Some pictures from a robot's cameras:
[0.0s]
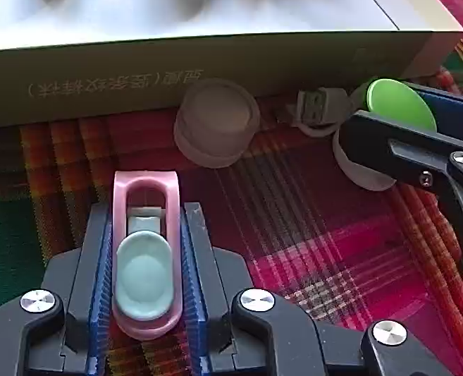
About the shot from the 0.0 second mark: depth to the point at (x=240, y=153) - 15.3 centimeters.
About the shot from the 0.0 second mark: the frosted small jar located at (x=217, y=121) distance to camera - 14.0 centimeters.
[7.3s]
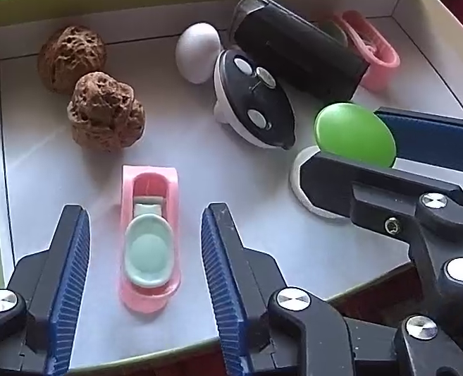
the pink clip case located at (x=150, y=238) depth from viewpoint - 12.4 centimeters.
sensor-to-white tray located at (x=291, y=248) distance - 15.9 centimeters.
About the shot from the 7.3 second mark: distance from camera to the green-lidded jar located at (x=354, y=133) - 15.1 centimeters.
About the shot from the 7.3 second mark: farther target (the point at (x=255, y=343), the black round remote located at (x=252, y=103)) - The black round remote located at (x=252, y=103).
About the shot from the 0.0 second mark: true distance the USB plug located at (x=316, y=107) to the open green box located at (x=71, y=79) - 9.2 centimeters.
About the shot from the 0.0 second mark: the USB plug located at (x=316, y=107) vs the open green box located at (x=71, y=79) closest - The open green box.
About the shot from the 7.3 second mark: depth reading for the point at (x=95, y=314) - 13.0 centimeters.
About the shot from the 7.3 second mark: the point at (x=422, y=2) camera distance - 22.6 centimeters.
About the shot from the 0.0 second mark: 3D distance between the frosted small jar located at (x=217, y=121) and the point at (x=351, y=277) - 7.2 centimeters.
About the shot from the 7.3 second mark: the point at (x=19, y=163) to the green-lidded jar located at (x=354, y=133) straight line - 12.4 centimeters.
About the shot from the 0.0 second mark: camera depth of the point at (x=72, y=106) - 13.3 centimeters.
